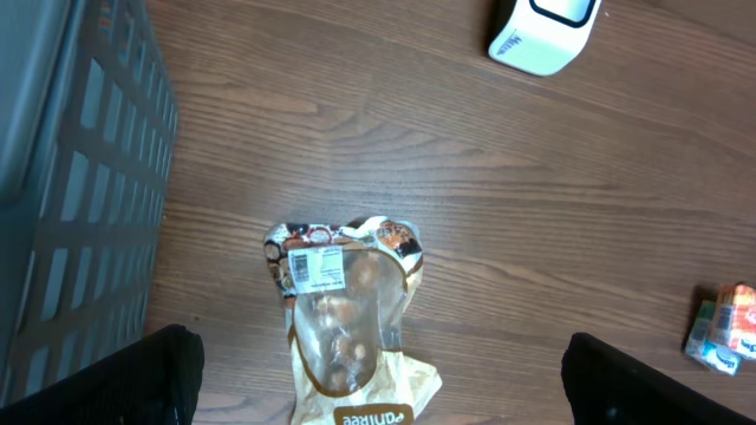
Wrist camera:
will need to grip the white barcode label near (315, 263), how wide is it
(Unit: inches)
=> 1.9 inches
